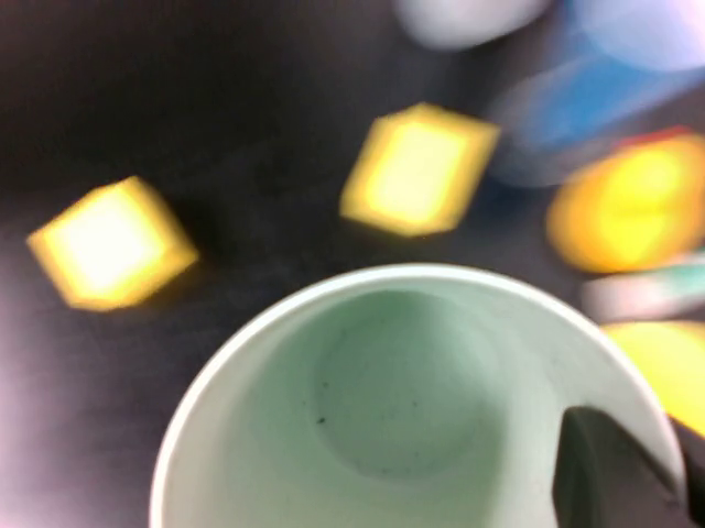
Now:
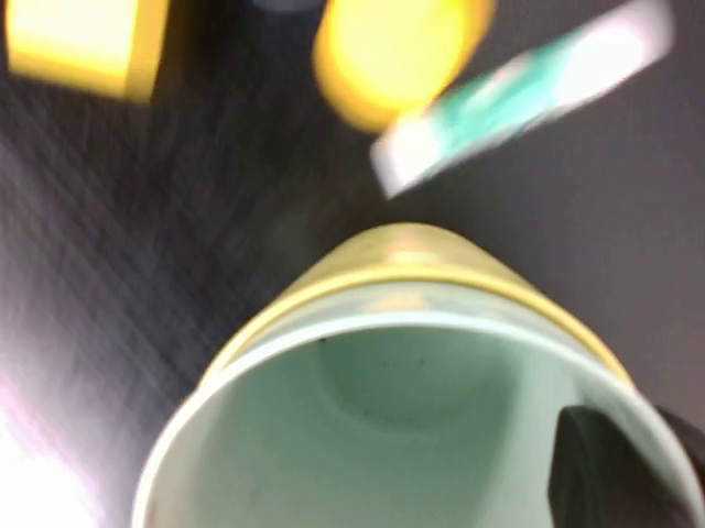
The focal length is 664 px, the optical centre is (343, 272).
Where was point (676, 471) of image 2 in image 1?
on the gripper
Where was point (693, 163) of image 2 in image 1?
out of view
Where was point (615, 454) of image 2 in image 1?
on the gripper
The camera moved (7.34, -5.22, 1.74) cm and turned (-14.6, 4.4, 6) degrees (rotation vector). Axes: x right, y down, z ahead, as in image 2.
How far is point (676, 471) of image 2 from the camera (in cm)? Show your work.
Same point in image 1: it moves with the camera, so can't triangulate
Depth ≈ 9.4 cm
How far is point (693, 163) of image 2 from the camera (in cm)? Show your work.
Same point in image 1: out of view, so can't triangulate
Depth ≈ 29.3 cm
